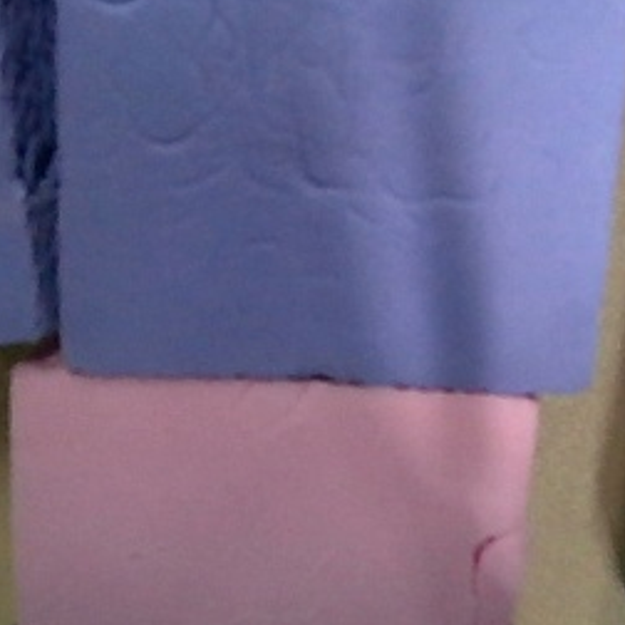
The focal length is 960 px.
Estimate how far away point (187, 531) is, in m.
0.112
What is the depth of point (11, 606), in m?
0.185
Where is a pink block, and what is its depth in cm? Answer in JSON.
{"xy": [269, 571], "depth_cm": 11.3}
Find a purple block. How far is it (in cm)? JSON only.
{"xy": [345, 43], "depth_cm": 9.5}
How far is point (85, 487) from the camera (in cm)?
11.0
